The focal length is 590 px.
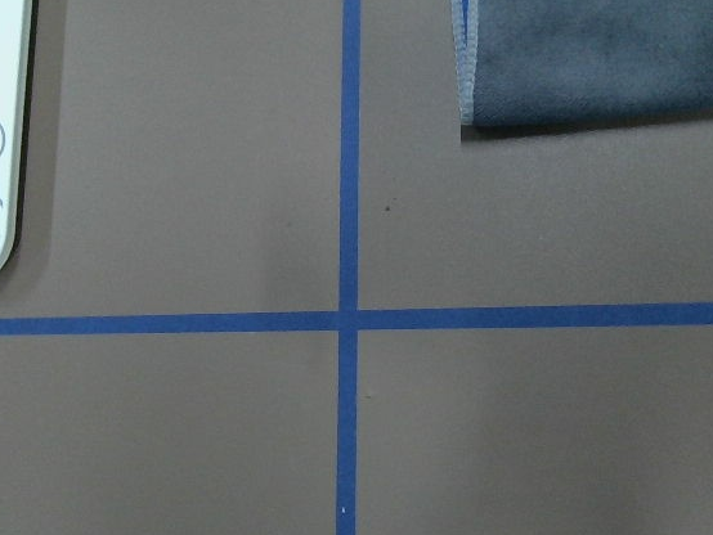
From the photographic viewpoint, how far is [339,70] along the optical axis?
0.32 meters

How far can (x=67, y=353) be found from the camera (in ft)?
1.14

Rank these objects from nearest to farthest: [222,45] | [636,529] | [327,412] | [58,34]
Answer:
[636,529] → [327,412] → [222,45] → [58,34]

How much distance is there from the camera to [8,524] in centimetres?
34.1

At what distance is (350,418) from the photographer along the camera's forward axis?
0.30 metres

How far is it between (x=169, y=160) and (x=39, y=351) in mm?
136

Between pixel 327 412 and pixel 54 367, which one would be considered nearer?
pixel 327 412

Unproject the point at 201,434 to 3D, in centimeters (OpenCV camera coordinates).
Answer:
(-8.2, 8.8, 31.6)

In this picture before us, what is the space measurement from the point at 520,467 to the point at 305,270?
0.14 metres

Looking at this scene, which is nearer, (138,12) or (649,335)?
(649,335)

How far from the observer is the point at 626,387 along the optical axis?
26.4cm

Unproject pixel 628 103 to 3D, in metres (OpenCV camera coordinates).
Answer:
(0.125, -0.075, 0.270)

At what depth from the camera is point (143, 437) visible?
32.5 centimetres

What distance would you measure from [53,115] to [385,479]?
293 millimetres

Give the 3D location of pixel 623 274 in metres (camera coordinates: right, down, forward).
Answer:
(0.123, 0.003, 0.270)

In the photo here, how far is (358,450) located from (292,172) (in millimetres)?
149

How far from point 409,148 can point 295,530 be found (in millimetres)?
201

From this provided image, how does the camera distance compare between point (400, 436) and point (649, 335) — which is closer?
point (649, 335)

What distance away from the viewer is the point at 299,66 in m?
0.33

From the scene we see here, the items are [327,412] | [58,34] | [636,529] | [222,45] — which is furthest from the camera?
[58,34]

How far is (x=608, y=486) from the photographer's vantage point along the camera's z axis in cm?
26.0

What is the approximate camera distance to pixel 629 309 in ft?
0.88

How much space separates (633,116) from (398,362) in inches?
6.38
